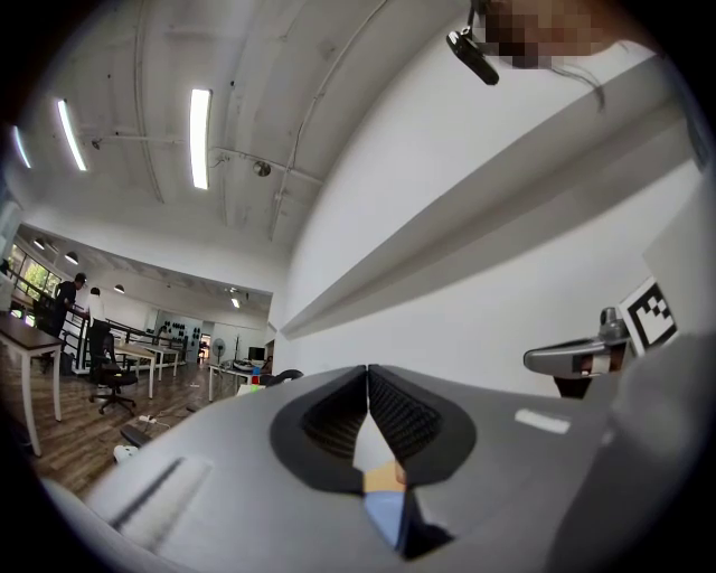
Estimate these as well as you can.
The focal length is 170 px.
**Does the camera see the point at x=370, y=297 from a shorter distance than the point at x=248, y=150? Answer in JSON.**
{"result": true}

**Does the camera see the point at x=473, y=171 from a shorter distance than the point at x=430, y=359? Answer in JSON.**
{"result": true}

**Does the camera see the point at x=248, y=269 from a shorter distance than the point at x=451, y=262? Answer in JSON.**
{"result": false}

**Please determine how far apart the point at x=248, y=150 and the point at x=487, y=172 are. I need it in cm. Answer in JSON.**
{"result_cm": 250.4}

